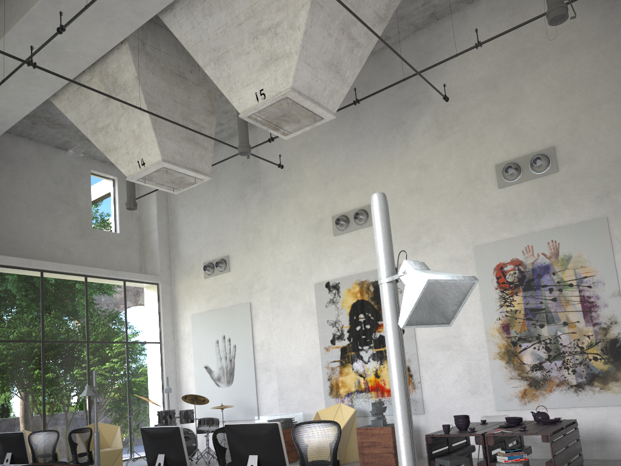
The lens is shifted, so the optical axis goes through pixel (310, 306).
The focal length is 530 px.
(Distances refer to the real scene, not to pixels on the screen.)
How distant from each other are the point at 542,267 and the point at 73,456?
8.71 metres

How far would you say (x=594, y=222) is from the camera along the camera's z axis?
875cm

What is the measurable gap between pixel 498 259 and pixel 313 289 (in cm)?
422

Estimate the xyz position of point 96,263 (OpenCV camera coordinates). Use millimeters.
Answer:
(-6020, -1238, 14959)

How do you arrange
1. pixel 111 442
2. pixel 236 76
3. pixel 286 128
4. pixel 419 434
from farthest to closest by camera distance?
pixel 111 442 > pixel 419 434 > pixel 286 128 > pixel 236 76

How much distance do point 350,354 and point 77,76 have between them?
7780mm

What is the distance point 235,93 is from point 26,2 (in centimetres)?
365

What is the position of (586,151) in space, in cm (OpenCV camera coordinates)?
(462, -260, 891)

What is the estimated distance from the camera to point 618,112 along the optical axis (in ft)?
28.4

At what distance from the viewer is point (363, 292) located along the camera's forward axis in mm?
11362

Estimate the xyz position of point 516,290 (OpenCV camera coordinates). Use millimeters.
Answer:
(3649, -287, 9440)

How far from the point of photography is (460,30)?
34.1ft

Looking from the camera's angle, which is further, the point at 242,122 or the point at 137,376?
the point at 137,376

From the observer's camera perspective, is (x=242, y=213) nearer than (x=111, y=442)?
No

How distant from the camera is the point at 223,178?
49.0ft

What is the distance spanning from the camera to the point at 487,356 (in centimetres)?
970

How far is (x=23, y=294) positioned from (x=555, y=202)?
29.2 meters

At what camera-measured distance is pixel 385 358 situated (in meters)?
10.9

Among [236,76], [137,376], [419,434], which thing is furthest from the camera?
[137,376]

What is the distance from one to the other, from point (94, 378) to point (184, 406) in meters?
6.43

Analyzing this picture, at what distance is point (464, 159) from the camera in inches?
401

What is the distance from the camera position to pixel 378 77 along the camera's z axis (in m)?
11.5
